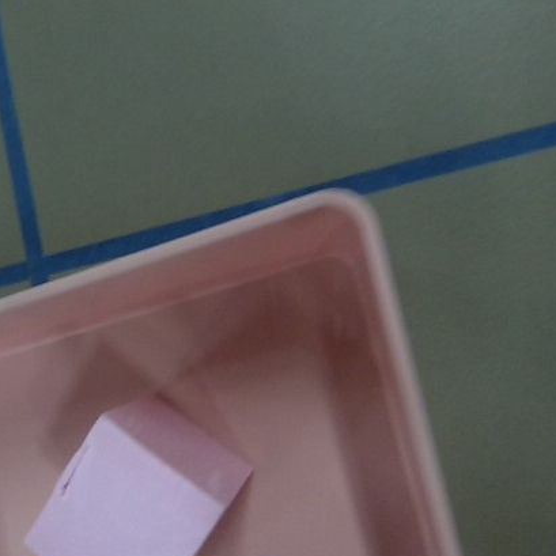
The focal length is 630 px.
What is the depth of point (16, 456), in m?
0.328
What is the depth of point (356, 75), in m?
0.288
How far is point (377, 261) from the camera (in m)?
0.191
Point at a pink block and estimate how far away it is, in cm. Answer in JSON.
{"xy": [148, 484], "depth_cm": 24.6}
